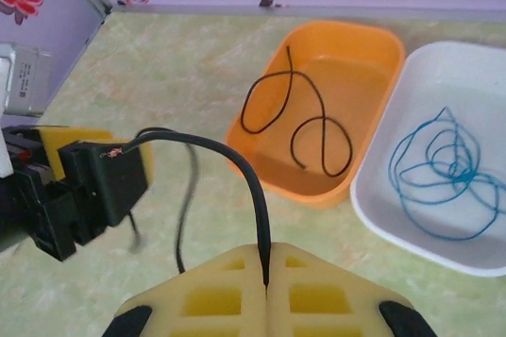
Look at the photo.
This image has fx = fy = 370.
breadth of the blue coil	4.1in
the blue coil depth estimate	16.8in
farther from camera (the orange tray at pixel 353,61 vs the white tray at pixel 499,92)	The orange tray
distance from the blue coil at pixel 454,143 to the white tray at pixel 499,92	3.3in
